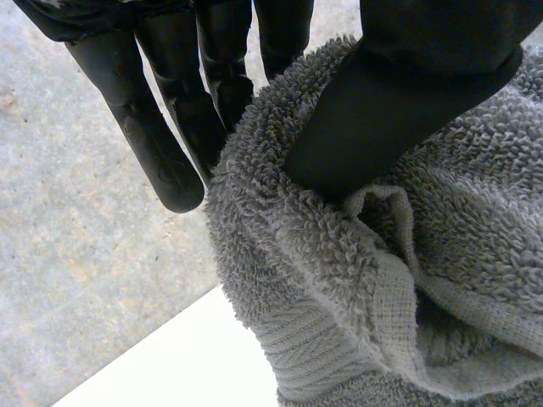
The depth of the spot at pixel (211,392) is 14.6 inches.
Seen from the camera, the spot at pixel (35,70) lies at a depth of 18.7 inches.
Along the optical axis, the spot at pixel (19,375) is offset behind the spot at pixel (245,370) by 4.6 inches.
In camera coordinates, the spot at pixel (60,138) has a depth of 19.3 inches.
The distance between the lens and the spot at pixel (154,356) is 19.1 inches.
The distance from the camera to the spot at pixel (25,47) is 18.5 inches.
As the crow flies, the spot at pixel (211,392) to the spot at pixel (19,375) is 13.1 inches.
